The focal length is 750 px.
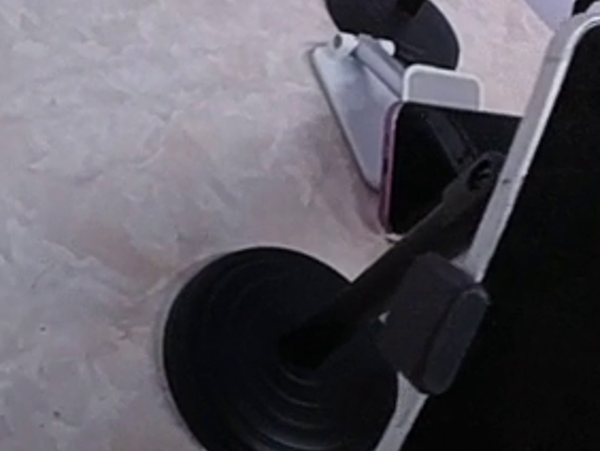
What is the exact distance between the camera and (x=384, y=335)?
16.7cm

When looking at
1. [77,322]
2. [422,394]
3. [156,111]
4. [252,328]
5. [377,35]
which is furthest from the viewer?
[377,35]

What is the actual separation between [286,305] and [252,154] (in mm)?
101

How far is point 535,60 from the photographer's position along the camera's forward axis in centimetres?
65.6

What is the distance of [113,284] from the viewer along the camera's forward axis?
31.4cm

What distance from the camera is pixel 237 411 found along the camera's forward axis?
0.296 meters

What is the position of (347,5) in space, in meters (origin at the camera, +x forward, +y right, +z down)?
(0.524, 0.037, -0.156)

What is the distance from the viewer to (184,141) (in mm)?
381

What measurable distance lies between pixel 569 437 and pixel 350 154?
11.22 inches

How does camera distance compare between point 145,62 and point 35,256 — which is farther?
point 145,62

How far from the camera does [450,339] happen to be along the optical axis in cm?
15.2

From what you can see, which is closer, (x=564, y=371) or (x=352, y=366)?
(x=564, y=371)

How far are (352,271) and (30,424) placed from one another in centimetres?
18.7

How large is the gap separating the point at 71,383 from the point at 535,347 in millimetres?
186

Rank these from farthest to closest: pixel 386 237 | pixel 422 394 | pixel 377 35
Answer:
pixel 377 35 > pixel 386 237 > pixel 422 394

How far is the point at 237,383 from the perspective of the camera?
0.988ft

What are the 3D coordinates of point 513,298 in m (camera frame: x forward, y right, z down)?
(0.160, 0.047, 0.016)

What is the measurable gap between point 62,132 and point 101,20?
0.302 feet

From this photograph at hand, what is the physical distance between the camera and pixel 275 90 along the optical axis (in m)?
0.441

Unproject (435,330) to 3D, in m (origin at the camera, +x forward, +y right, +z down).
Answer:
(0.152, 0.028, 0.021)

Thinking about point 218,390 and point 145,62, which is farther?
point 145,62

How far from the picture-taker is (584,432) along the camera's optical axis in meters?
0.176

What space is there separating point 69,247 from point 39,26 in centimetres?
13.8
